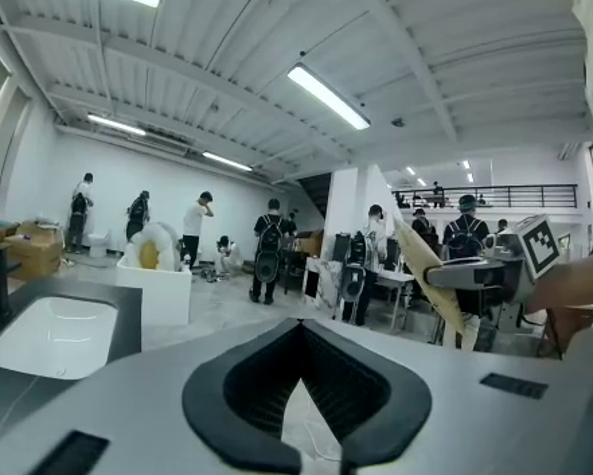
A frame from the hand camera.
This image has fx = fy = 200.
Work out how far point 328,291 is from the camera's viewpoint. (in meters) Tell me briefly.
The depth of point 328,291 is 3.45 m.
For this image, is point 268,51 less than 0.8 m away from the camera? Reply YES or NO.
NO
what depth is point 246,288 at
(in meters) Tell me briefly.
The range from the camera to point 246,288 is 3.99 m.
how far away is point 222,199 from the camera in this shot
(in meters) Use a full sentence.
Seen from the camera, point 222,199 lies at a depth of 5.41 m.
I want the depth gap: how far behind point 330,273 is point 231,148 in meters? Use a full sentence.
Along the optical axis, point 231,148 lies beyond point 330,273 by 0.66 m.
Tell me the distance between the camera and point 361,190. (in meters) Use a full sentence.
As far as I can tell, point 361,190 is 3.48 m from the camera.
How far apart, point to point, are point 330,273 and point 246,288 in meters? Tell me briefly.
The distance from point 330,273 to point 246,288 is 1.71 m.
